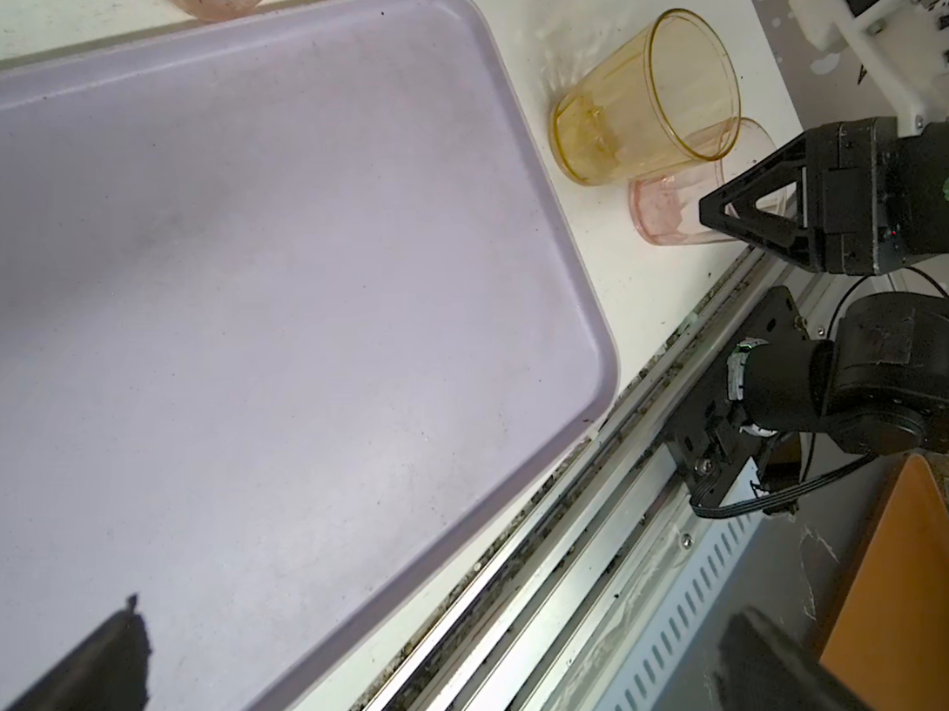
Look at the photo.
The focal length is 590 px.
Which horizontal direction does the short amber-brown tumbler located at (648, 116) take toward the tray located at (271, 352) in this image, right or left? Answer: Left.
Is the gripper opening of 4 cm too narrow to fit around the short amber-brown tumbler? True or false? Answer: True.
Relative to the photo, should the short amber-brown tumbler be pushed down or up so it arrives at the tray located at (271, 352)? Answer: Down.
